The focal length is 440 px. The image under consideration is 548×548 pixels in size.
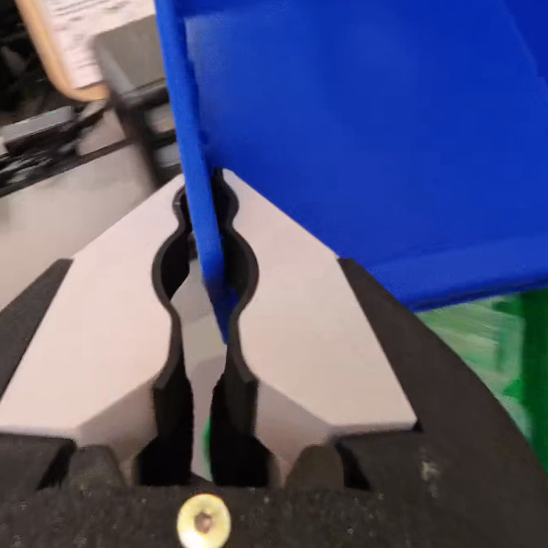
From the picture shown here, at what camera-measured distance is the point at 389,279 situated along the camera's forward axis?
0.467 feet

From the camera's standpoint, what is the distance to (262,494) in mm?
57

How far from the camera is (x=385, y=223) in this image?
0.211 meters

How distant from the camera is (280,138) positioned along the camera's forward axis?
0.691ft

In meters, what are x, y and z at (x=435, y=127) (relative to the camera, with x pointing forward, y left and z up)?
(0.223, -0.079, 0.075)

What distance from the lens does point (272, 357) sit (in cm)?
7.7

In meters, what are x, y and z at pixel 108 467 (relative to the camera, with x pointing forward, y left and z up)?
(0.059, 0.022, -0.025)

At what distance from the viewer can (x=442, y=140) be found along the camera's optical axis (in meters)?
0.223

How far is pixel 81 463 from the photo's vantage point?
5.9cm

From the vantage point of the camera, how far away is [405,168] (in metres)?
0.217

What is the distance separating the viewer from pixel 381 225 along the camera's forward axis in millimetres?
210
